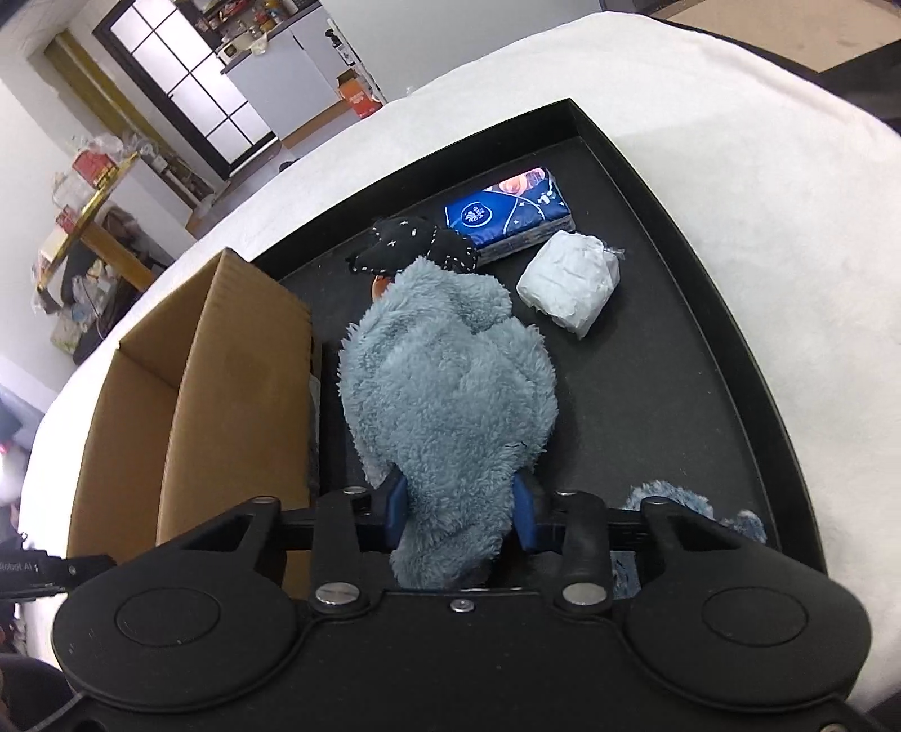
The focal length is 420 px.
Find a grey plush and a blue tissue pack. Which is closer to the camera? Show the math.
Grey plush: pixel (451, 389), depth: about 13.0 cm
Blue tissue pack: pixel (507, 217), depth: about 21.9 cm
Depths: 13.0 < 21.9
Closer to the camera: grey plush
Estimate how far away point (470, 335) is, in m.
0.142
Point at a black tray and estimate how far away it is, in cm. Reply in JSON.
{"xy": [749, 361], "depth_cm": 12.3}
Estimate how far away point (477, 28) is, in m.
1.067
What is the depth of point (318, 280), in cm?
31.2
